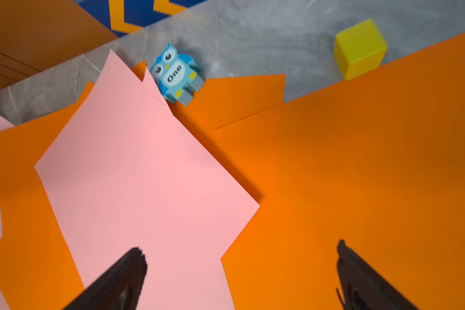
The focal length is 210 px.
0.1 metres of clearance, enough for the blue owl toy located at (175, 69)?
Yes.

If I drew a straight line from the orange sheet located at (396, 162) to the blue owl toy located at (175, 69), how long would it be? Answer in metres. Leave out the unit.
0.241

How far back from the lens is the orange sheet located at (396, 162)? Answer in metres. Leave out the unit.
0.170

